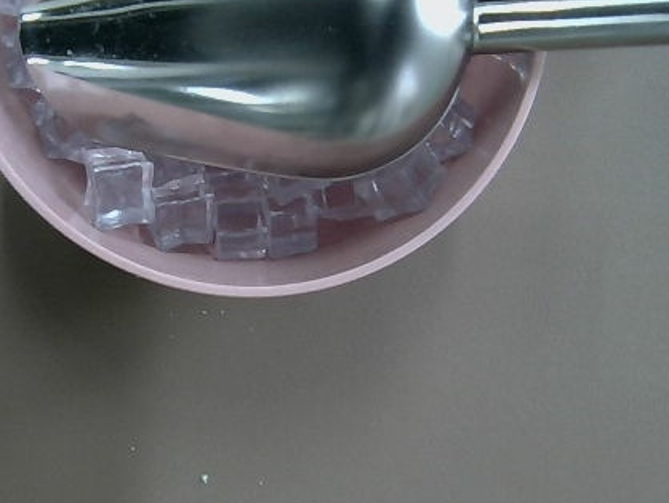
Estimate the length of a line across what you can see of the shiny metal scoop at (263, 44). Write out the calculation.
Actual size ≈ 19.9 cm
Opposite edges: (21, 44), (636, 44)
Apparent size = 636 - 21 = 615 px
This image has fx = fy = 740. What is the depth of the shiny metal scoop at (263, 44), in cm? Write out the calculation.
Distance from the camera = focal length × actual size / apparent size = 740 × 19.9 / 615 = 23.9 cm
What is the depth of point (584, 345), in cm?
34.4
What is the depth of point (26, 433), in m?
0.332
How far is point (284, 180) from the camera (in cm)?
28.4
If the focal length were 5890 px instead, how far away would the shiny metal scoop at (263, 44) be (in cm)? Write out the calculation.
Distance from the camera = focal length × actual size / apparent size = 5890 × 19.9 / 615 = 190.6 cm
